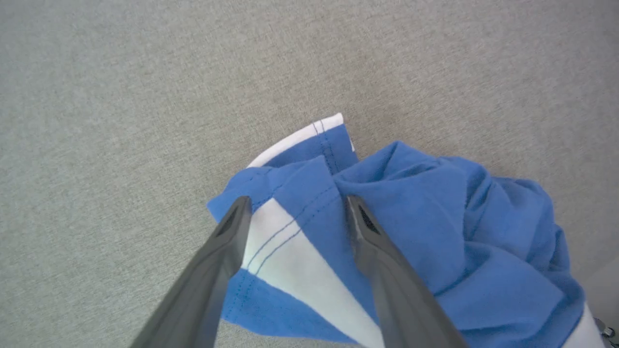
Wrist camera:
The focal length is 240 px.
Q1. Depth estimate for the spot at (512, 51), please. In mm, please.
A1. approx. 188 millimeters

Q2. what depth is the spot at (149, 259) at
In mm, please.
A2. approx. 158 millimeters

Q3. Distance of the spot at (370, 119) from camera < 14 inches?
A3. yes

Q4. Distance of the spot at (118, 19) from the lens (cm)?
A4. approx. 18.7 centimeters

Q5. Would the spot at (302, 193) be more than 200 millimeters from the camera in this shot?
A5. no

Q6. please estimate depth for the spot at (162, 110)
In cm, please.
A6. approx. 17.1 centimeters

